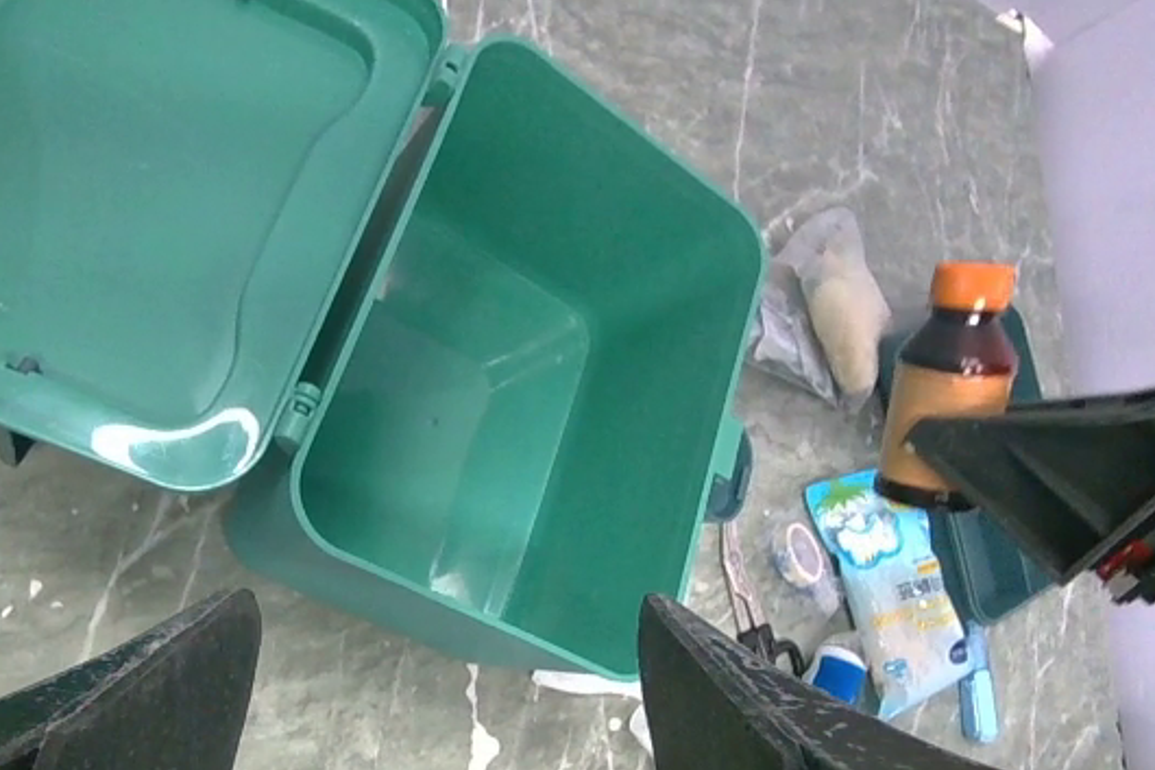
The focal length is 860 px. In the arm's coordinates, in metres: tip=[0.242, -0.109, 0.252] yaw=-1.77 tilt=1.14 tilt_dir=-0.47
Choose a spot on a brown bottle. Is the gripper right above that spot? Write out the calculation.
Brown bottle: pixel (957, 363)
Where the gripper would land: (200, 649)
Offset right in the picture: about 0.247 m
Offset up in the picture: about 0.113 m
Picture right, in the arm's axes = (cos(yaw), sin(yaw)) = (cos(-1.77), sin(-1.77)) = (-0.198, -0.980)
Picture up, in the arm's axes = (-sin(yaw), cos(yaw)) = (0.980, -0.198)
Move = offset right * picture right + offset up * picture up = 0.247 * (-0.198, -0.980) + 0.113 * (0.980, -0.198) = (0.062, -0.264) m
Target = tip + move = (0.242, -0.109) + (0.062, -0.264) = (0.304, -0.373) m
Length of the move = sqrt(0.062^2 + (-0.264)^2) = 0.271 m
Lined up (within 0.02 m)? 0.271 >= 0.02, so no
